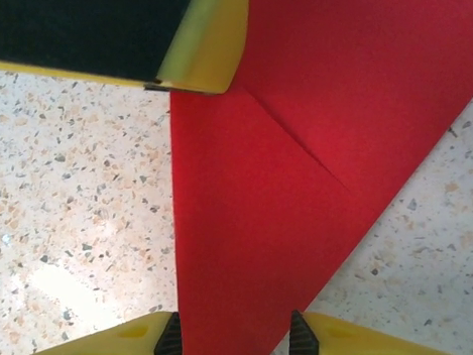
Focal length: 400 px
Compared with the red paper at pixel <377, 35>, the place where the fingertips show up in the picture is lower.
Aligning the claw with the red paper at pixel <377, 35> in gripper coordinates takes 2 inches to the right and 2 inches up.
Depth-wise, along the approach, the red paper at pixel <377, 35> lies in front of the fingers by 3 inches.
